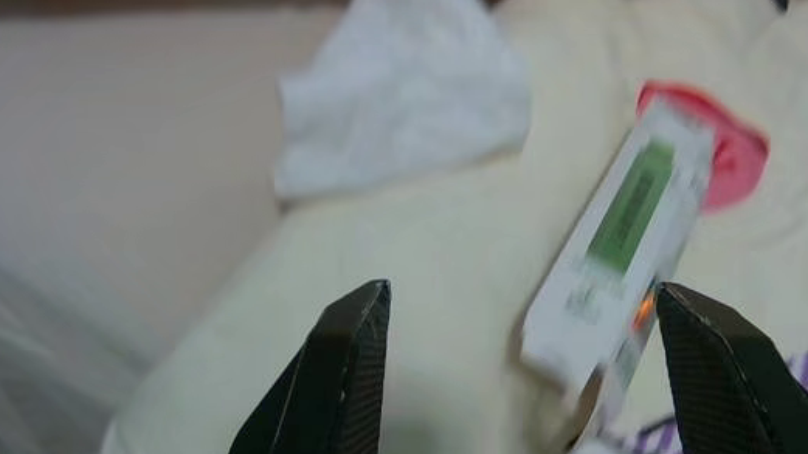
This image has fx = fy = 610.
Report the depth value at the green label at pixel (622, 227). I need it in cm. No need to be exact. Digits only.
23
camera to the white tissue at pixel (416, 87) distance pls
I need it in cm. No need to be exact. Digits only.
24
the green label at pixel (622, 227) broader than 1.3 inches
No.
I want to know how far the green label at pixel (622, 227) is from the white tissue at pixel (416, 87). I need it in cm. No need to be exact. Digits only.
10
